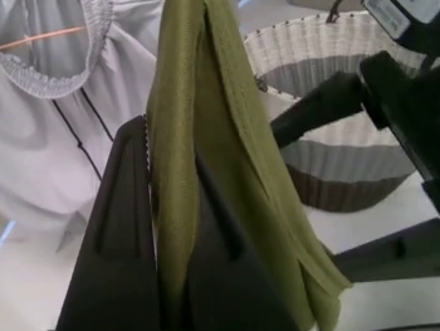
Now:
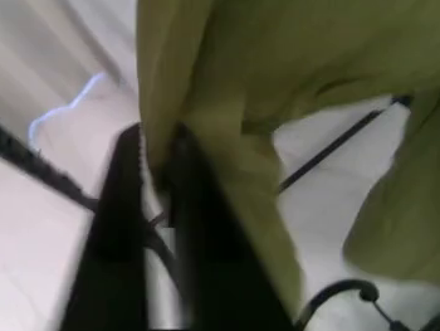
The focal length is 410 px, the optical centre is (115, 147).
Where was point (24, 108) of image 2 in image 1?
out of view
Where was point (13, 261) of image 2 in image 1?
out of view
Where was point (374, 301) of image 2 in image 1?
out of view
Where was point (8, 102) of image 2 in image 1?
out of view
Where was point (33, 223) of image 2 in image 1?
out of view
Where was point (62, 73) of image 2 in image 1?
out of view
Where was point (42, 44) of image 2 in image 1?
out of view
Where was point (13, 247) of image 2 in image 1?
out of view
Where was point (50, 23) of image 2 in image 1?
out of view
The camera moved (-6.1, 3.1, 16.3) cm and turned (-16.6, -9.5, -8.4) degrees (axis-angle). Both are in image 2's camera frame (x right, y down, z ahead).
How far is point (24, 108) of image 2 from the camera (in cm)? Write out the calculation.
In image 1: out of view, so can't triangulate
Estimated depth: about 144.8 cm
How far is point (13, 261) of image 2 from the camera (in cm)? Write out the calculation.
In image 1: out of view, so can't triangulate
Estimated depth: about 130.9 cm
